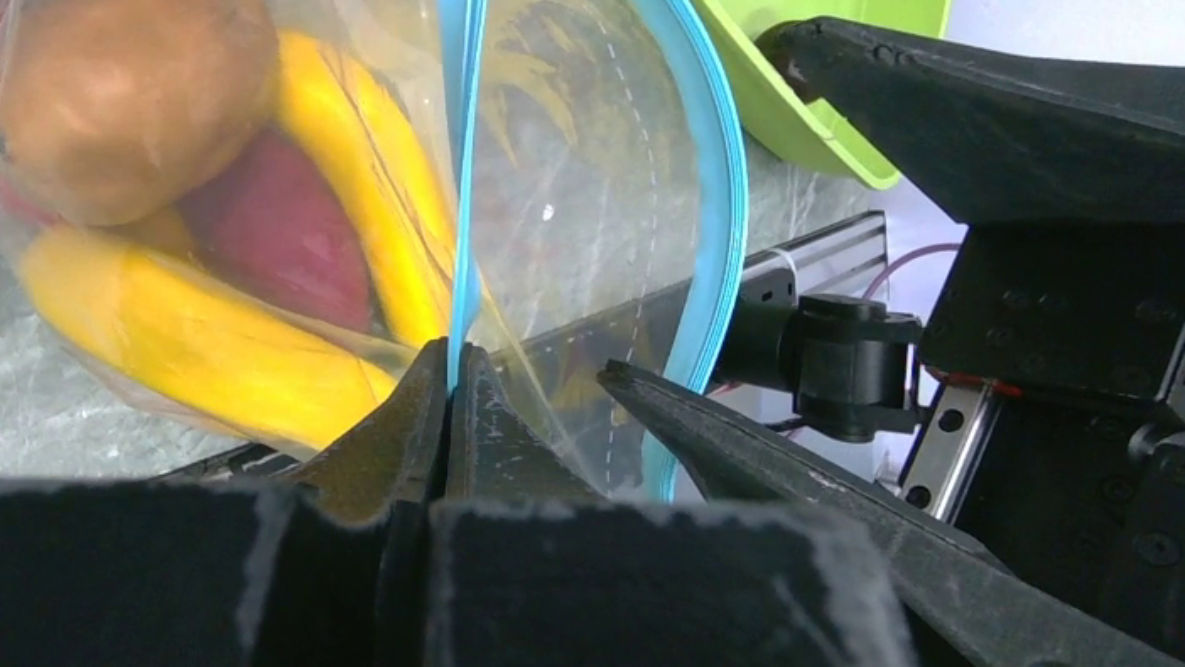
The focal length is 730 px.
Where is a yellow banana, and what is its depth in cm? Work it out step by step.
Position in the image: (142, 311)
Opposite edges: (167, 395), (227, 285)
Size in the image = √((227 − 167)² + (395 − 285)²) = 125 px
Physical size ≈ 3.7 cm
Distance = focal length × physical size ÷ size in the image = 730 × 3.7 ÷ 125 = 21.6 cm
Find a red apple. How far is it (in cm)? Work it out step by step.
Position in the image: (267, 218)
Opposite edges: (224, 172), (360, 332)
Size in the image = √((360 − 224)² + (332 − 172)²) = 210 px
Physical size ≈ 6.8 cm
Distance = focal length × physical size ÷ size in the image = 730 × 6.8 ÷ 210 = 23.6 cm
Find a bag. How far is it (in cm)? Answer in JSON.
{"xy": [331, 112], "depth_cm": 24.3}
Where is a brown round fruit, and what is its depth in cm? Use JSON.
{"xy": [132, 78], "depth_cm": 19.6}
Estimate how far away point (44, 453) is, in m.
0.286
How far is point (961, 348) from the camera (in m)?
0.170
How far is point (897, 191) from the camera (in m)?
0.730
